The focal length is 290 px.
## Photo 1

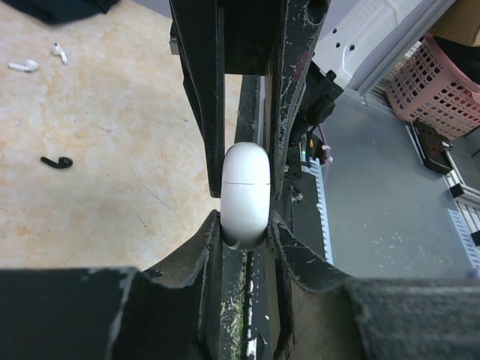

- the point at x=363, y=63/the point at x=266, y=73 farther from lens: The point at x=363, y=63
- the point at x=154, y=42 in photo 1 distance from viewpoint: 547 mm
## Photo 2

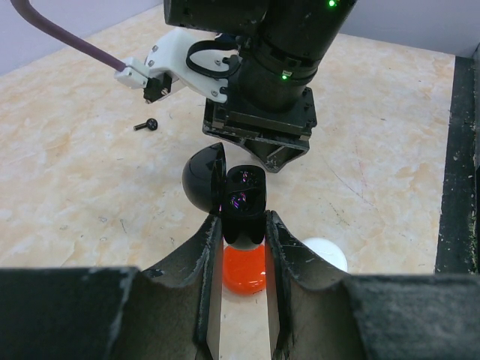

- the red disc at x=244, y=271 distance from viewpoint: 245 mm
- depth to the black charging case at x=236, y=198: 138 mm
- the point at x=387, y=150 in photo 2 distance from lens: 374 mm
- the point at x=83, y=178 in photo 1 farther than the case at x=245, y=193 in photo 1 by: 226 mm
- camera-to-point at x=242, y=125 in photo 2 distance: 252 mm
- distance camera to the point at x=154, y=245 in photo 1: 333 mm
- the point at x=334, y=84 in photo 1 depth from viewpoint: 411 mm
